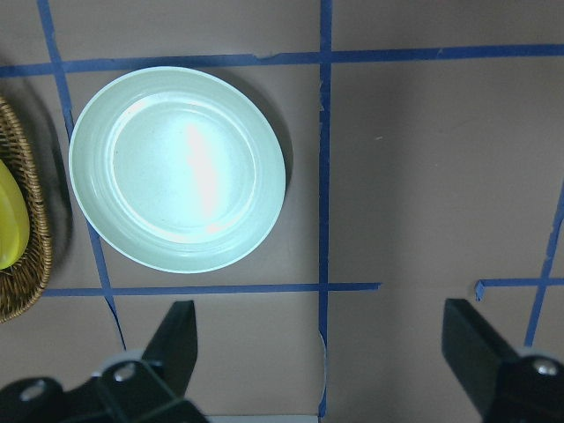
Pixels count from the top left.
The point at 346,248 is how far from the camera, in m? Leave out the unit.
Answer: 0.430
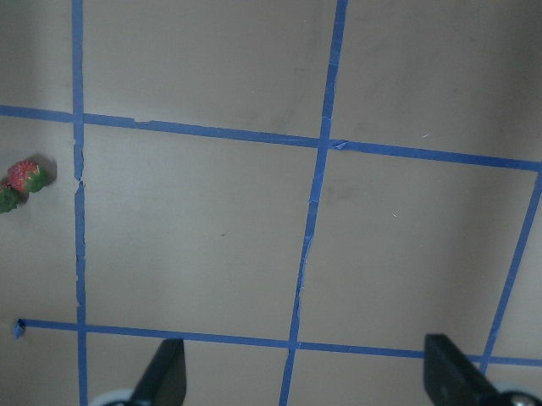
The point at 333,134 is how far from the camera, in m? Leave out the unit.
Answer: 0.395
